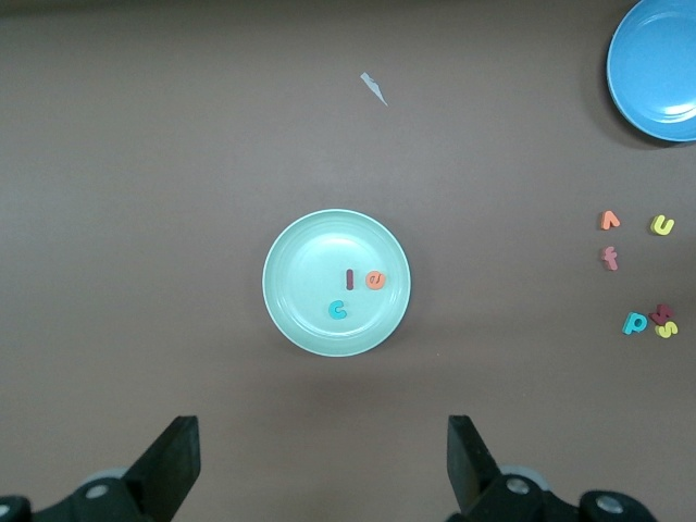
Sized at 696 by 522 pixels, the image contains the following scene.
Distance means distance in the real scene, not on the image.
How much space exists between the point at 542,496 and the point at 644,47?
2.182 ft

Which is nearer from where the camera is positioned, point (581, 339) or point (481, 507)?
point (481, 507)

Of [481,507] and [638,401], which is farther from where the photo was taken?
[638,401]

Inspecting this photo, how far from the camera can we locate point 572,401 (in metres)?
0.59

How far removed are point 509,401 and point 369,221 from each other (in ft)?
1.05

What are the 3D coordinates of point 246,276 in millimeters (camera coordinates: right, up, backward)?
(-146, -15, -586)

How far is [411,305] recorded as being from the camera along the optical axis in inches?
23.02

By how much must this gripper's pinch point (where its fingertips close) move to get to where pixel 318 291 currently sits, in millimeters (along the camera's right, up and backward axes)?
(-35, 27, -414)

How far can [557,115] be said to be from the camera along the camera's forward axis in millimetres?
565

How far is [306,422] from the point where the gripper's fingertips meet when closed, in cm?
46.4

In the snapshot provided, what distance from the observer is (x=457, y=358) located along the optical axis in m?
0.59

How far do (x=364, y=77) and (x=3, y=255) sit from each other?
563 millimetres

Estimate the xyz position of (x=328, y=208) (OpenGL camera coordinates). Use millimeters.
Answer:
(-31, 79, -579)

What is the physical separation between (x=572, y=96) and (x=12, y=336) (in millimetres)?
850

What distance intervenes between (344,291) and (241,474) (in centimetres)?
30.5

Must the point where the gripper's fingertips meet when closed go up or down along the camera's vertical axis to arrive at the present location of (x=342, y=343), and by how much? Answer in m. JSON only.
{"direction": "down", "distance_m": 0.043}

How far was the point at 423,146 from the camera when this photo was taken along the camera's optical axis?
571mm

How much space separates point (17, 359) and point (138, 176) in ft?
1.04

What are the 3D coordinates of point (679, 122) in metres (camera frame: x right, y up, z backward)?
(0.436, 0.191, -0.556)

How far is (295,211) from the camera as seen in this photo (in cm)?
58.0

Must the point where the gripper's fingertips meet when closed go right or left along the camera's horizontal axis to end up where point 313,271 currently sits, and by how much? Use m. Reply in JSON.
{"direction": "left", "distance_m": 0.041}

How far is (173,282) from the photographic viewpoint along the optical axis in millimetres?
589

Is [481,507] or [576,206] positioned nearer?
[481,507]

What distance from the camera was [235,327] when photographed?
59.1 centimetres

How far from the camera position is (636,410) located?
1.927ft
